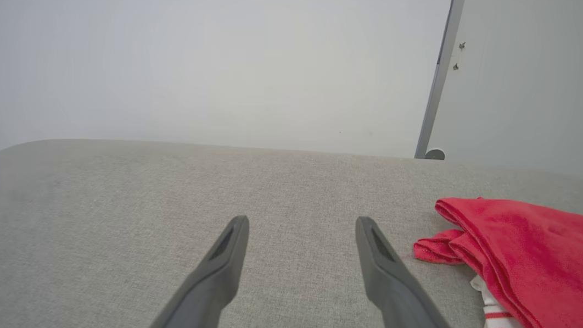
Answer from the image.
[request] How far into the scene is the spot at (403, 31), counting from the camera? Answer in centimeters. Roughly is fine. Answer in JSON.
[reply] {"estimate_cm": 47}
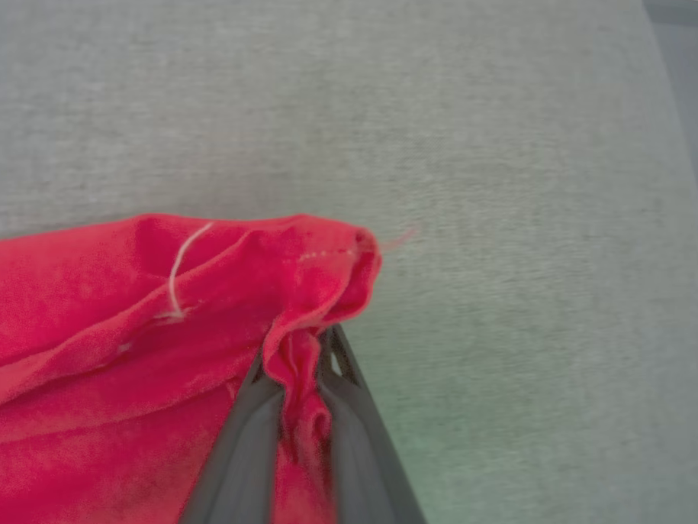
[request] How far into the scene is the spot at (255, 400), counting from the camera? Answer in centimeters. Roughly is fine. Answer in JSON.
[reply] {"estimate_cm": 7}
